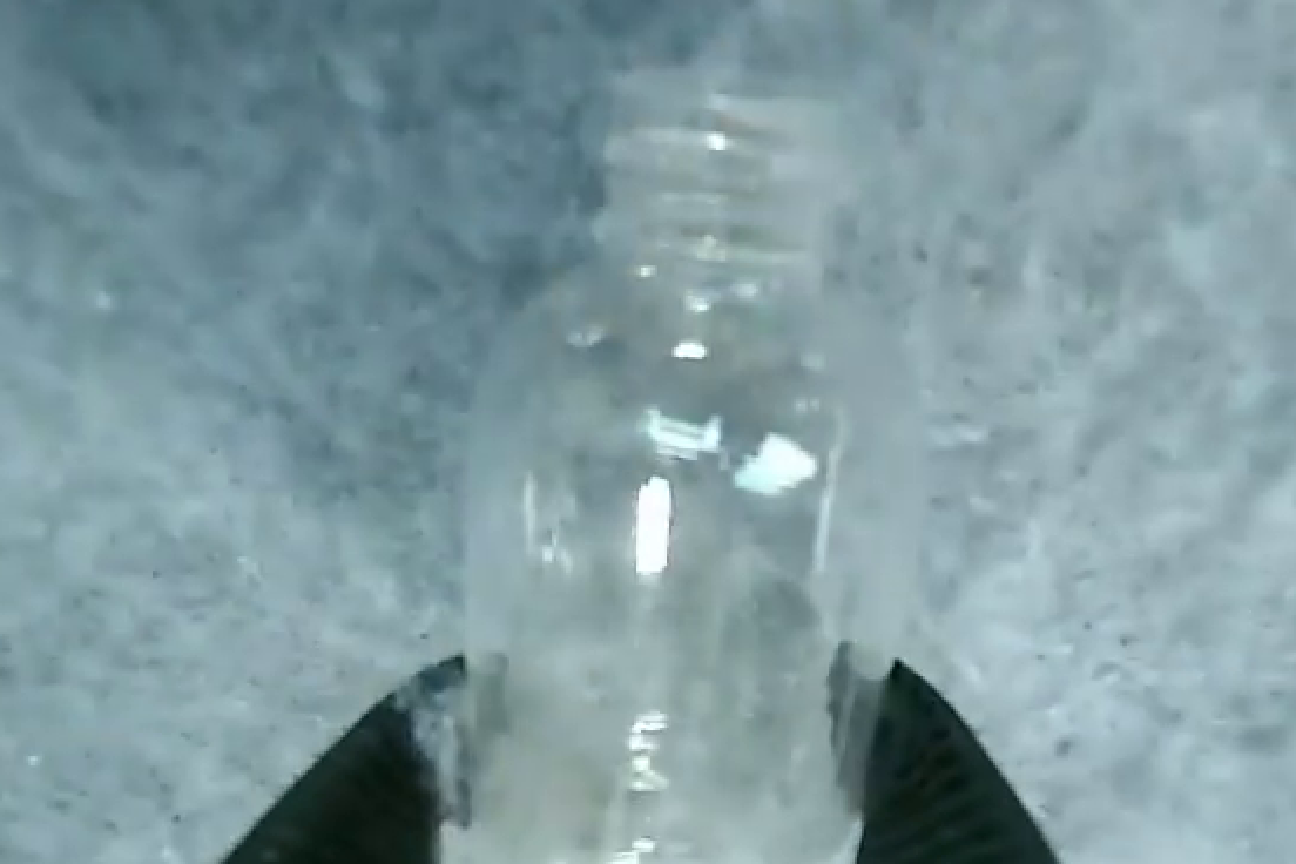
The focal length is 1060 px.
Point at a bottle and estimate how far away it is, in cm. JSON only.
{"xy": [698, 329], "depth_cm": 10.8}
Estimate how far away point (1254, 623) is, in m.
0.126
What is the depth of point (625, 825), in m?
0.131
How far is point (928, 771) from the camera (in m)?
0.103
